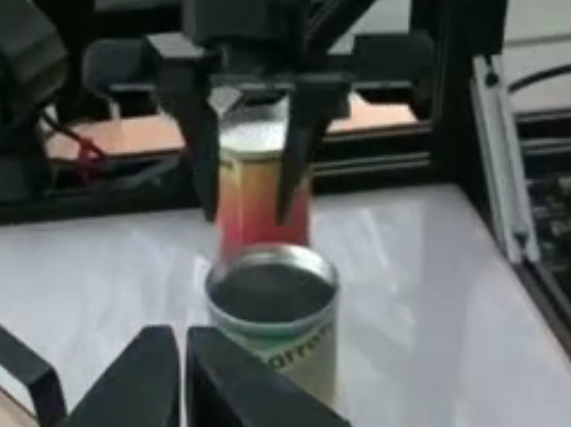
Estimate the distance between the camera and pixel (464, 177). Give it in m. 0.647 m
Need the farther of pixel (459, 132) and the can near (268, 318) from the camera. pixel (459, 132)
between pixel (385, 328) and pixel (144, 401) which is further from camera pixel (385, 328)
